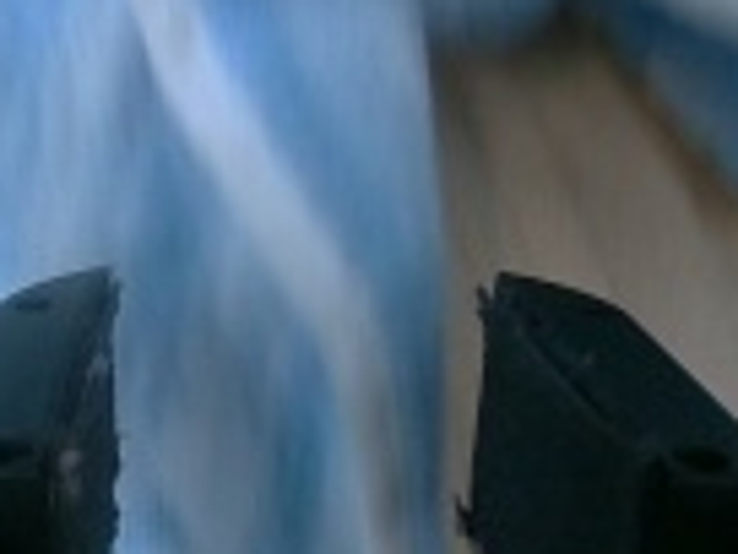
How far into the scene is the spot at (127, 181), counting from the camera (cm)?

12.4 centimeters

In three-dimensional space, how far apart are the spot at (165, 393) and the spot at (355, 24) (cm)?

4.4 centimeters

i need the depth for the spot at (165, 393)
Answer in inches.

5.0 inches

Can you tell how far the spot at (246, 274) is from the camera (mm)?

124 millimeters

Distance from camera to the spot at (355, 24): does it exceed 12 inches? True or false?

False

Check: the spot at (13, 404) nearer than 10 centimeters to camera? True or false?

True

